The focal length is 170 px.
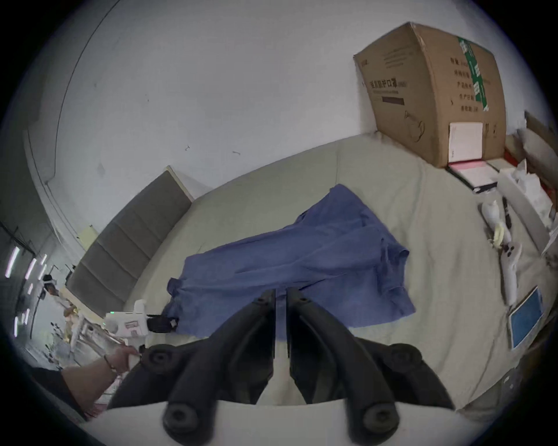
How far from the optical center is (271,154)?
1027mm

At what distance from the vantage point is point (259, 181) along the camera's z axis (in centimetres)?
86.9

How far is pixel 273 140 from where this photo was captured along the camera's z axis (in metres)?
0.961

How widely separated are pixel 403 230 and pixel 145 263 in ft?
3.986

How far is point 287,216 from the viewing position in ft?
1.682

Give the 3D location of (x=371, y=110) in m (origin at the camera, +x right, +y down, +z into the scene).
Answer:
(0.556, -0.680, 0.741)

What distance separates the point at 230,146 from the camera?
39.82 inches

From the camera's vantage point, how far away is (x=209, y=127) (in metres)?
0.922

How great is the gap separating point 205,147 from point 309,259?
1.101m

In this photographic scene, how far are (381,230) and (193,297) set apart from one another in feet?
1.673

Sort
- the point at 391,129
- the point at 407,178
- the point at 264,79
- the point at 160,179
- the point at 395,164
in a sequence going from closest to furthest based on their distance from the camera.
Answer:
the point at 407,178 < the point at 395,164 < the point at 391,129 < the point at 264,79 < the point at 160,179

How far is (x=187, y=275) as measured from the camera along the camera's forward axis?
0.502 meters

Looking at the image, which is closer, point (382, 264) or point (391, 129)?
point (382, 264)

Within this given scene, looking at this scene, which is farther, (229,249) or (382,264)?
(229,249)

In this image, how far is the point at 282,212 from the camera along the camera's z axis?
1.774 ft

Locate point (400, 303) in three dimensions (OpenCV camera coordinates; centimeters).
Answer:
(19.0, 12.6, 19.3)

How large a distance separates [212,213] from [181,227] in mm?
283

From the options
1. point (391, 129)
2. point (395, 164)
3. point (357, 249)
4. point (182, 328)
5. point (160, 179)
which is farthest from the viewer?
point (160, 179)

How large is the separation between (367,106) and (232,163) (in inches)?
38.08

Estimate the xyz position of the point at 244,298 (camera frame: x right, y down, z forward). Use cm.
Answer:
(-7.6, 16.8, 33.6)

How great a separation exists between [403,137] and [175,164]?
59.77 inches

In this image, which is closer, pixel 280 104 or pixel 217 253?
pixel 217 253

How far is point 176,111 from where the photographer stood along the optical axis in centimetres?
83.7
